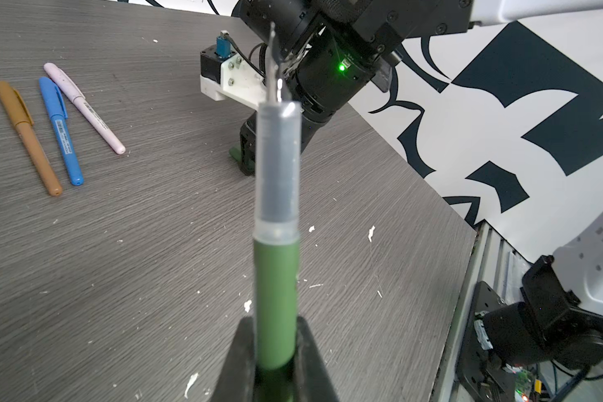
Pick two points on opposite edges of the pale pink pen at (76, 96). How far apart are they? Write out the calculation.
True size: about 14.4 cm
Opposite edges: (46, 62), (125, 152)
Size in the image = sqrt((125 - 46)^2 + (152 - 62)^2) = 120 px
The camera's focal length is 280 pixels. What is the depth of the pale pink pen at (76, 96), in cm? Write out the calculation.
Distance from the camera = focal length * true size / size in the image = 280 * 14.4 / 120 = 33.6 cm
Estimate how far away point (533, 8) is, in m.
0.174
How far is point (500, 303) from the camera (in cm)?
44.2
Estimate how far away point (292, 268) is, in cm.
6.3
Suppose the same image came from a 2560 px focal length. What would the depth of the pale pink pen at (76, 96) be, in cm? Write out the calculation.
Distance from the camera = focal length * true size / size in the image = 2560 * 14.4 / 120 = 307.2 cm
